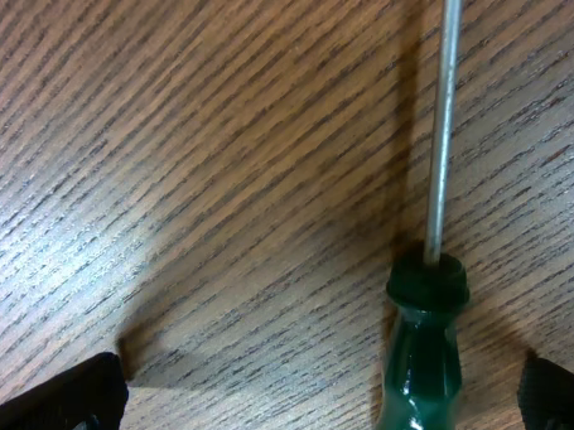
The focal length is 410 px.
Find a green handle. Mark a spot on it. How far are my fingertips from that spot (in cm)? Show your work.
Where the fingertips would meet: at (320, 375), depth: about 9.5 cm
Green handle: at (428, 290), depth: about 7.8 cm
Ahead = object depth - fingertip depth = 7.8 - 9.5 = -1.7 cm
Right of the fingertips: about 2.0 cm
Down from the fingertips: about -2.3 cm
Distance = sqrt(ahead^2 + right^2 + down^2) = sqrt((-1.7)^2 + 2.0^2 + (-2.3)^2) = 3.5 cm
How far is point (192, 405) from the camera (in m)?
0.102
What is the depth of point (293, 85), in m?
0.075
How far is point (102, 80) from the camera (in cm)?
7.6
